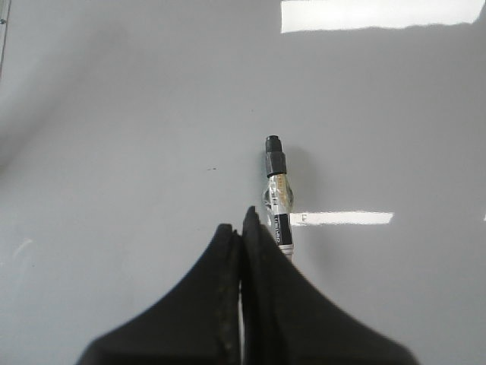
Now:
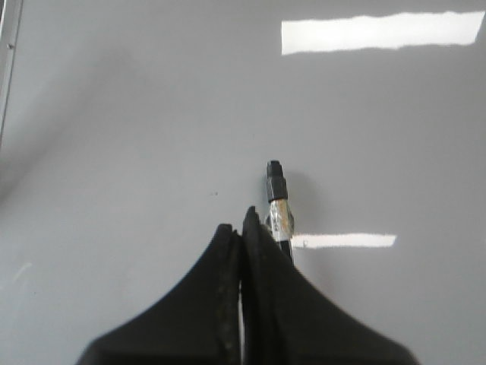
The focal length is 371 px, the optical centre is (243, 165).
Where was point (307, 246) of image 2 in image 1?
[306, 221]
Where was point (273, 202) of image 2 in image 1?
[272, 177]
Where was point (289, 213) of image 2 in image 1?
[288, 187]
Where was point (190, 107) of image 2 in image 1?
[187, 81]
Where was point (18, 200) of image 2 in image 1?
[14, 175]
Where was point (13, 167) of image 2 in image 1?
[7, 142]
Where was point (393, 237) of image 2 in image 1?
[392, 214]
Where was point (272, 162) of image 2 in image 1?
[271, 137]
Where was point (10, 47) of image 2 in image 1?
[2, 22]
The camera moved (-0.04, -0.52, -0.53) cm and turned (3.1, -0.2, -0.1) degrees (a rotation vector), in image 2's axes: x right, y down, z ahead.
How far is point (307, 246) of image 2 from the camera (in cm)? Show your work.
In image 1: (306, 221)
Lens distortion: small
Without the rotation = (306, 221) rotated by (-3.1, 0.2, 0.1) degrees = (308, 242)
Parallax in y = 242 - 246 = -4 px, too small to triangulate
Depth ≈ 37.4 cm
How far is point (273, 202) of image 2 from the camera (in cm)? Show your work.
In image 1: (272, 177)
Lens distortion: small
Without the rotation = (272, 177) rotated by (-3.1, 0.2, 0.1) degrees = (273, 197)
Parallax in y = 197 - 202 = -5 px, too small to triangulate
Depth ≈ 36.0 cm
